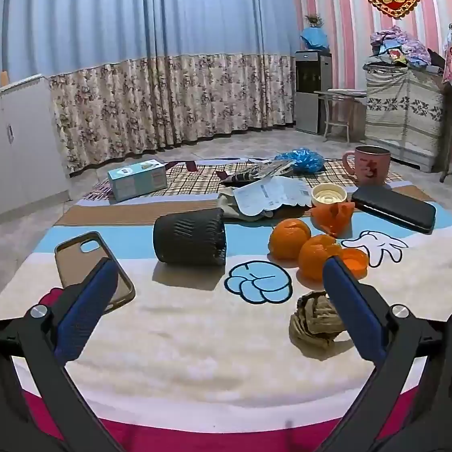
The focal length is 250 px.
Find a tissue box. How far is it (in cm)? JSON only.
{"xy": [137, 179], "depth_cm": 45.4}
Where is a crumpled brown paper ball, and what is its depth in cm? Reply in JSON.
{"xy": [316, 318], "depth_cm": 16.3}
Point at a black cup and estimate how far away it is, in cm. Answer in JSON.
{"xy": [189, 238], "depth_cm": 25.1}
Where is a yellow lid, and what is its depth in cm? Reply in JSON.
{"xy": [328, 195], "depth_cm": 39.2}
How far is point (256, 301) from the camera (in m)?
0.225
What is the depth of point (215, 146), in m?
2.518
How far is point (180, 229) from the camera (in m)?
0.257
